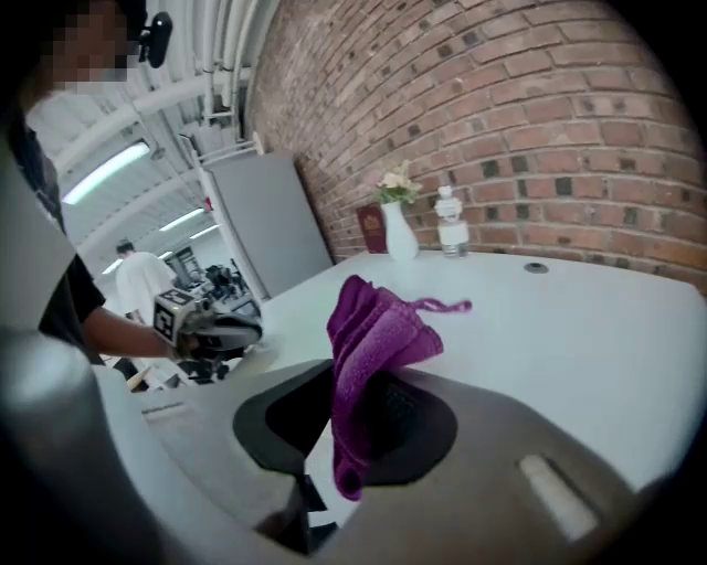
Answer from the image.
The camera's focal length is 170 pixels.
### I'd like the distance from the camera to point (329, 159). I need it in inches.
30.4 inches

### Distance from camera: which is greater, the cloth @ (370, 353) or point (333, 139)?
point (333, 139)

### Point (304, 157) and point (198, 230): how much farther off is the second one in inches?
110.2 inches

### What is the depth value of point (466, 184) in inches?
14.9 inches

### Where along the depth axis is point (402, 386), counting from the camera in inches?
2.5 inches

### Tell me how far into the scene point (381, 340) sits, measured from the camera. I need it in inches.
3.1 inches

